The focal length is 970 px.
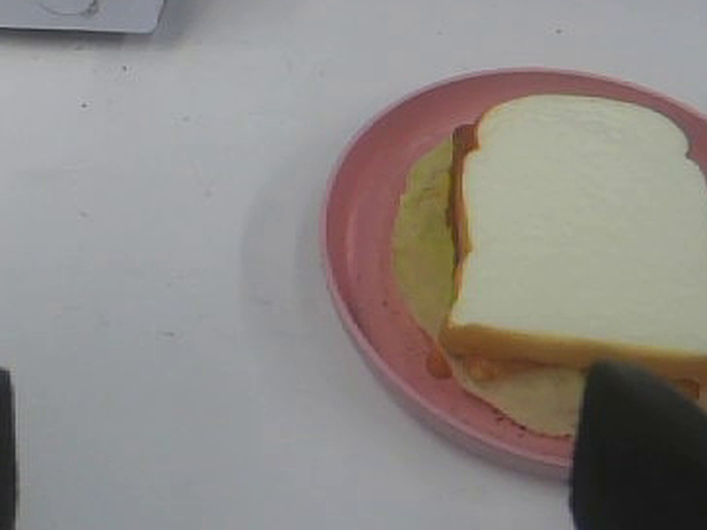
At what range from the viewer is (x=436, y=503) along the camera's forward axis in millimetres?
381

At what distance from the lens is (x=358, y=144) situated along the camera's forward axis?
1.491 feet

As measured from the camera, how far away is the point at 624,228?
15.93 inches

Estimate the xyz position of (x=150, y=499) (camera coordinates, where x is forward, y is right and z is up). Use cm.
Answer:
(37.7, -7.8, -8.9)

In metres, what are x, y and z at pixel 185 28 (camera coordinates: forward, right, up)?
(0.545, -0.097, 0.136)

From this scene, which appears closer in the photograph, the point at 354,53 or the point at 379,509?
the point at 379,509

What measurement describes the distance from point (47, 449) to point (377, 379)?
136 millimetres

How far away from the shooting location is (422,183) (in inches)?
17.83

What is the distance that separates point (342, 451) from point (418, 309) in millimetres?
68

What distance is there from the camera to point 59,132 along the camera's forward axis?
0.492m

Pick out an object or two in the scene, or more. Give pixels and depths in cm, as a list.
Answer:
- pink plate (358, 224): 44.6 cm
- sandwich (583, 251): 39.7 cm

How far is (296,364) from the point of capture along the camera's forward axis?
1.361 ft

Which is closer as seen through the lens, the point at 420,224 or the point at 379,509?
the point at 379,509

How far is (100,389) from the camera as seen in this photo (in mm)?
405

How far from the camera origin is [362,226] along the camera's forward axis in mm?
446

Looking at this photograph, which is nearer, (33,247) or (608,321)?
(608,321)

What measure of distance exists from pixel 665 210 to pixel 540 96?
3.18 inches

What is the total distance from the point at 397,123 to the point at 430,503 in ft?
0.598
